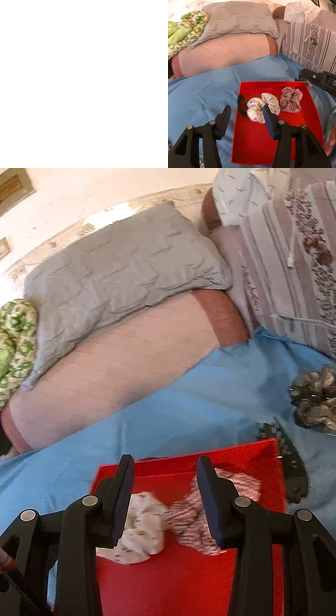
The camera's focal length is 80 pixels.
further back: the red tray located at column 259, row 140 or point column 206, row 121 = Point column 206, row 121
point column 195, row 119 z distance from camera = 0.185 m
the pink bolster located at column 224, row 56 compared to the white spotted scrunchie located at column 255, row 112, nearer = The white spotted scrunchie
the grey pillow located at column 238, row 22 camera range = 0.389 m
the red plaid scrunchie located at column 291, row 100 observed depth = 0.205 m
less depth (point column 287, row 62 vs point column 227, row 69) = Point column 227, row 69
